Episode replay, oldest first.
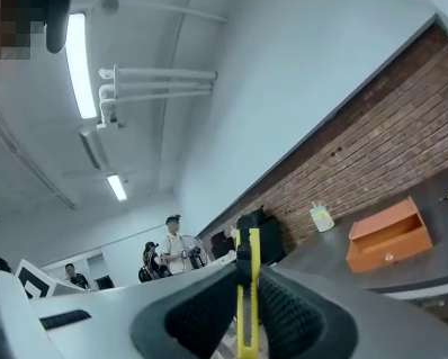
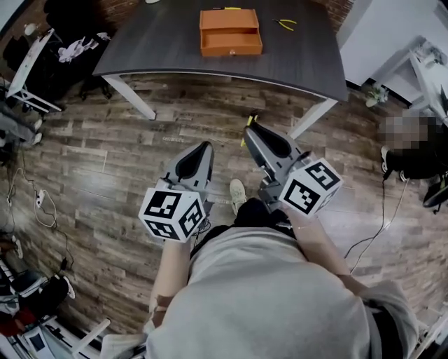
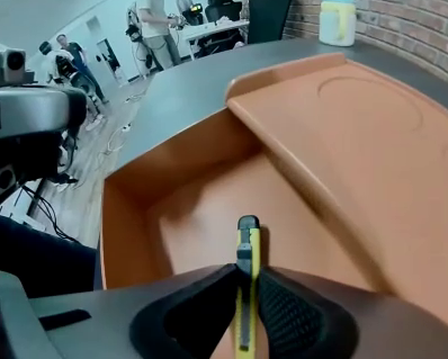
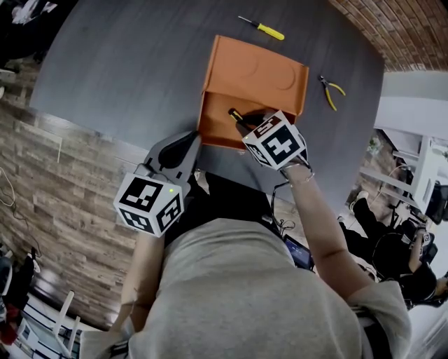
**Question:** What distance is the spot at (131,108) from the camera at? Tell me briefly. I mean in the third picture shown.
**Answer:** The camera depth at the spot at (131,108) is 228.8 centimetres.

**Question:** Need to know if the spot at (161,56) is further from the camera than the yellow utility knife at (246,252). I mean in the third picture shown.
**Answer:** yes

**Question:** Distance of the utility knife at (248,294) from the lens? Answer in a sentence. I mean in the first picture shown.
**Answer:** The utility knife at (248,294) is at a depth of 9.9 centimetres.

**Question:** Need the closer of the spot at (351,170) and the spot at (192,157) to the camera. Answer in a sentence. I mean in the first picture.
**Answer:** Of the spot at (351,170) and the spot at (192,157), the camera is closer to the spot at (351,170).

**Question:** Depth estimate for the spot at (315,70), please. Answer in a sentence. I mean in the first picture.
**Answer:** The camera sees the spot at (315,70) at a depth of 96.6 centimetres.

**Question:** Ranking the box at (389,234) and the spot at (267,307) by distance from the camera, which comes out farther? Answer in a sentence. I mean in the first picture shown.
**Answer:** Looking at the box at (389,234) and the spot at (267,307), the one further back is the box at (389,234).

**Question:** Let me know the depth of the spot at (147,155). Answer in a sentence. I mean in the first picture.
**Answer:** The spot at (147,155) lies at roughly 348.6 centimetres from the camera.

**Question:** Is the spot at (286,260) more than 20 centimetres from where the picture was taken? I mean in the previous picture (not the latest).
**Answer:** no

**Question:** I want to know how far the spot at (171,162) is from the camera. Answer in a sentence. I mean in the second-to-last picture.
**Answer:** The camera is separated from the spot at (171,162) by 15.0 centimetres.

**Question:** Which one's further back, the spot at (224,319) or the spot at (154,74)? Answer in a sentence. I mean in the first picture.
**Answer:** Of the spot at (224,319) and the spot at (154,74), the one with the larger depth is the spot at (154,74).

